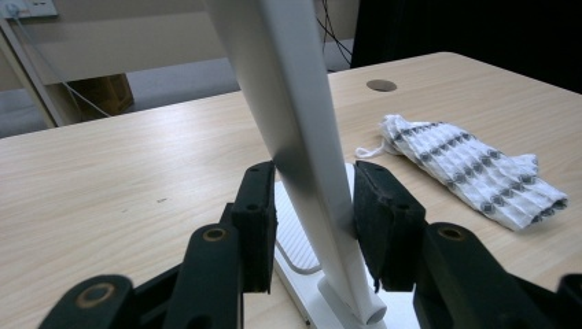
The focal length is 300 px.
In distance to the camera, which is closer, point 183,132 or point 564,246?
point 564,246

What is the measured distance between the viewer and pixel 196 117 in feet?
1.341

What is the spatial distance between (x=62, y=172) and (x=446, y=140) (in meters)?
0.403

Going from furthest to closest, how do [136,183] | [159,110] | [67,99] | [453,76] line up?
[67,99] > [453,76] > [159,110] > [136,183]

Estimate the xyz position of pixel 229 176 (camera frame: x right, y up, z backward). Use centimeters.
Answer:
(-6.3, -1.2, -30.9)

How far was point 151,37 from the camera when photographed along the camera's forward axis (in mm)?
1368

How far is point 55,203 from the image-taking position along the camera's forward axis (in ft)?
0.913

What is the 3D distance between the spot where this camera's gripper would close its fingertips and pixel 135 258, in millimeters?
187

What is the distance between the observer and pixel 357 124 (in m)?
0.393

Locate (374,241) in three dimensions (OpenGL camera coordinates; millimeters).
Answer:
(24, -22, -85)

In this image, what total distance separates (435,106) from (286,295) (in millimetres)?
358

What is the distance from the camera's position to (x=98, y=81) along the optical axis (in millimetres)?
1587

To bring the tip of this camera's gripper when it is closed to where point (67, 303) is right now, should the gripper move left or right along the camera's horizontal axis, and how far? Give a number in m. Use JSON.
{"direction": "left", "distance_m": 0.048}

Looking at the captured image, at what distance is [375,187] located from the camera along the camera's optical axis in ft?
0.286

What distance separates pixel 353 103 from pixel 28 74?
147.1cm

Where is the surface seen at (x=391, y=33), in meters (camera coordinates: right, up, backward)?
(0.453, 0.590, -1.328)

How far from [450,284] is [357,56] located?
1.652 meters

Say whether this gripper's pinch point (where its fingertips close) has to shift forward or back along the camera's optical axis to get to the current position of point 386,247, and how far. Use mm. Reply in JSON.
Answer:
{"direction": "back", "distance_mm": 37}

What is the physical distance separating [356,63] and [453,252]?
166.6 cm

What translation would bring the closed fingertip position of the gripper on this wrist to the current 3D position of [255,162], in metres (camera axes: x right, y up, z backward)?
(-0.048, 0.010, -0.214)

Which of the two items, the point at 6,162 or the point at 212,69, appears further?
the point at 212,69

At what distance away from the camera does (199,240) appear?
67mm

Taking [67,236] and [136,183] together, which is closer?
[67,236]

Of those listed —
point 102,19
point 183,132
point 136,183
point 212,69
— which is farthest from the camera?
point 212,69

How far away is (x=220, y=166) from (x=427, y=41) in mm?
1229

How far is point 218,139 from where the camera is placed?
36.4 cm

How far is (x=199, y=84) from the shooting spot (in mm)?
2117
